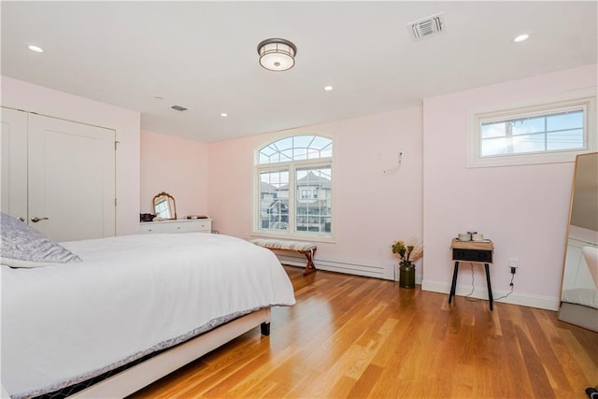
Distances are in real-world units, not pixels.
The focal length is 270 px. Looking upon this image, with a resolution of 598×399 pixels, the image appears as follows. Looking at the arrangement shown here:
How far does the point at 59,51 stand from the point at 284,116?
2723 millimetres

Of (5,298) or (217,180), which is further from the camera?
(217,180)

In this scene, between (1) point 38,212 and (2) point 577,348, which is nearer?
(2) point 577,348

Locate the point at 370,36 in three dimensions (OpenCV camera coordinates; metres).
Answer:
(0.60, -1.37, 2.29)

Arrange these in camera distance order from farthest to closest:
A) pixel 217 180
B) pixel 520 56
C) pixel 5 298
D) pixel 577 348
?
pixel 217 180 > pixel 520 56 > pixel 577 348 > pixel 5 298

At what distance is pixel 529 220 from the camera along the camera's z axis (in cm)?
305

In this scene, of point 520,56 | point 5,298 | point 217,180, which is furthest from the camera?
point 217,180

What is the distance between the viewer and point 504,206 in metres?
3.17

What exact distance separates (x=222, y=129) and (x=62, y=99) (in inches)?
91.6

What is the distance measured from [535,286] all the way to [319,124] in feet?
12.1

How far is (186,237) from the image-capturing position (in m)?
2.50

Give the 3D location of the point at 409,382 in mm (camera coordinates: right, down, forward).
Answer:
(696, 1151, 1710)

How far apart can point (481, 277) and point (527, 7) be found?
9.02ft

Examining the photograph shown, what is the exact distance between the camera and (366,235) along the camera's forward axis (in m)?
4.33

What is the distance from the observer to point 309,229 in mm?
5039

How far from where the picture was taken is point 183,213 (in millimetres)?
5816

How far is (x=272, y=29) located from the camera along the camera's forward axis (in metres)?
2.18

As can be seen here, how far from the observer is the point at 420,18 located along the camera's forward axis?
207 cm

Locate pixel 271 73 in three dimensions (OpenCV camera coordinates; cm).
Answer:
(-30, -136, 293)

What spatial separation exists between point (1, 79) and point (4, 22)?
1.31 metres

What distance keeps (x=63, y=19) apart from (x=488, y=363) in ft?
13.2

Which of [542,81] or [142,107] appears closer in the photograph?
[542,81]

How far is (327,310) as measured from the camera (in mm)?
2881
